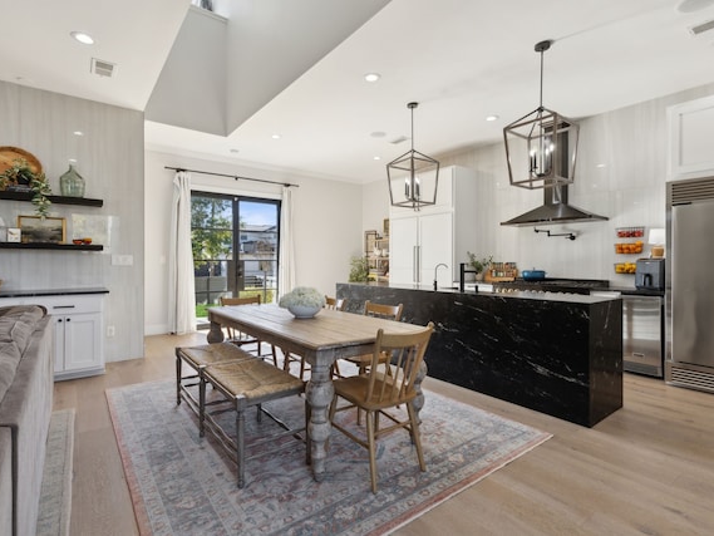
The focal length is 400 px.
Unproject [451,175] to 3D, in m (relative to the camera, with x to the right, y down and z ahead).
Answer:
(1.35, -1.34, 5.71)

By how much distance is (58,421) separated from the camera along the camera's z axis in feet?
9.06

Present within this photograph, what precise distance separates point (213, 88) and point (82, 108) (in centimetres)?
155

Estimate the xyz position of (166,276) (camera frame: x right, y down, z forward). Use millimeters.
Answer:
(-2930, 135, 6037)

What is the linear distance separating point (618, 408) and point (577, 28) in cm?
287

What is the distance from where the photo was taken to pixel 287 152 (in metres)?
6.07

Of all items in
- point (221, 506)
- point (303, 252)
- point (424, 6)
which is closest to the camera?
point (221, 506)

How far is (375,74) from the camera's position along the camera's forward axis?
359 cm

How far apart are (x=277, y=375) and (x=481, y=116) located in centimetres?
383

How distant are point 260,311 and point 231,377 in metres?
0.91

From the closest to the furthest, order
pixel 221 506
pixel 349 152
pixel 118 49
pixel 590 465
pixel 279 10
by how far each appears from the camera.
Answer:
pixel 221 506, pixel 590 465, pixel 118 49, pixel 279 10, pixel 349 152

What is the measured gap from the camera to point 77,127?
406cm

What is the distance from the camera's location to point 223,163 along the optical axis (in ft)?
21.3

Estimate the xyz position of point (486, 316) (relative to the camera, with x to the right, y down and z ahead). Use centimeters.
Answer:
(109, 41, 334)

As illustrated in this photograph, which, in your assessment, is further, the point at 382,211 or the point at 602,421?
the point at 382,211

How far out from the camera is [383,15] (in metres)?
2.77

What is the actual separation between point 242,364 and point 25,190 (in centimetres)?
289

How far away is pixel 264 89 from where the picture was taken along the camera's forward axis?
428 cm

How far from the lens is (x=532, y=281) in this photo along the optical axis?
5.10 metres

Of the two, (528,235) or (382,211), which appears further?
(382,211)

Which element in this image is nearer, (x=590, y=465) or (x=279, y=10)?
(x=590, y=465)

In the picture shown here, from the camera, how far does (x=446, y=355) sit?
12.1 ft

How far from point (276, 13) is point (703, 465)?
4.94m
